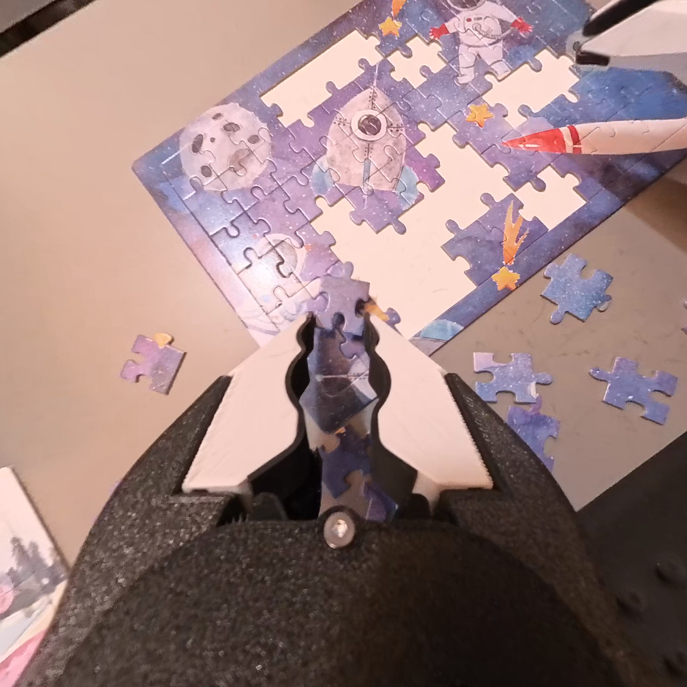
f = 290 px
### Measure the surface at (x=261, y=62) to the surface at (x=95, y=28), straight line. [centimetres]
approx 12.7 cm

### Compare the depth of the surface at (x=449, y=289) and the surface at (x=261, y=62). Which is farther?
The surface at (x=261, y=62) is further away.

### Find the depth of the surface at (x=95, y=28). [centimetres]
20.7 cm.

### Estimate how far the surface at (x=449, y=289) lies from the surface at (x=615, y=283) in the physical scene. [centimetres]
Roughly 9.3 cm.

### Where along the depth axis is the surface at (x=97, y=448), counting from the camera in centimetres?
About 16.7 cm from the camera.

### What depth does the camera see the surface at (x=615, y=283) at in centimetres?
It's roughly 16.4 cm from the lens.

